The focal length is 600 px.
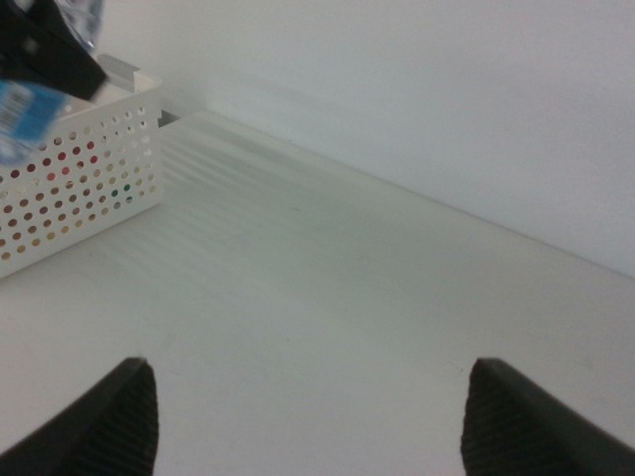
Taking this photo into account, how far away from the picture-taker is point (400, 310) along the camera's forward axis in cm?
55.6

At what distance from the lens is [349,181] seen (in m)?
0.73

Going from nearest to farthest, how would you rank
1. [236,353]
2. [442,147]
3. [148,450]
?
[148,450] → [236,353] → [442,147]

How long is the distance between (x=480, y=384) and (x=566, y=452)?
28 mm

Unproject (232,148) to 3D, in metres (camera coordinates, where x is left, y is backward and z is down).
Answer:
(0.114, -0.796, -0.120)

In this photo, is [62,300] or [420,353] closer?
[420,353]

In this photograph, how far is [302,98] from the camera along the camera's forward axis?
2.493 feet

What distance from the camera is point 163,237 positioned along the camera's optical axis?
63.6cm

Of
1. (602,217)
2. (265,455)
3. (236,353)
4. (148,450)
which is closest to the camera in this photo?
(148,450)

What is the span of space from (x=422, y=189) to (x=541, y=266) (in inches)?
6.41

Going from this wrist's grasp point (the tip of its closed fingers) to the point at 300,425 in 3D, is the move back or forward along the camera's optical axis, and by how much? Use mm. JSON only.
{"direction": "forward", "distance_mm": 335}

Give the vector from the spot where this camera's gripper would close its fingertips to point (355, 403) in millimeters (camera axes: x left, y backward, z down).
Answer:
(-30, -352, 98)

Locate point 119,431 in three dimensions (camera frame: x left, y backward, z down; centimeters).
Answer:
(3.1, -9.3, 3.1)

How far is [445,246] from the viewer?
0.64m

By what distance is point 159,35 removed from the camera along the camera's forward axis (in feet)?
2.89

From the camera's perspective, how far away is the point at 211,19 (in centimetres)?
79.6

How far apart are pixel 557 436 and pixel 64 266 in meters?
0.58

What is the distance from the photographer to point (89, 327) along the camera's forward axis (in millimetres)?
528

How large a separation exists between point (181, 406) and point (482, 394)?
1.291ft

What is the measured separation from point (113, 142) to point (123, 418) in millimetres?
542

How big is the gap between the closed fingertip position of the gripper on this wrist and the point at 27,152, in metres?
0.30

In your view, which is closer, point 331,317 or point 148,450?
point 148,450

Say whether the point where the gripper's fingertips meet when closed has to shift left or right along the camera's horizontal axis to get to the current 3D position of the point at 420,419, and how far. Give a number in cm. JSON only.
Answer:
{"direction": "right", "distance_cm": 7.8}

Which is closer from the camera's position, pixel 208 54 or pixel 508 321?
pixel 508 321

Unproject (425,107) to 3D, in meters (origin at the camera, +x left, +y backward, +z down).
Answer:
(-0.115, -0.651, -0.140)

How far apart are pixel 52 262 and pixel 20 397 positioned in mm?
169

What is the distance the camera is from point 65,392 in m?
0.47
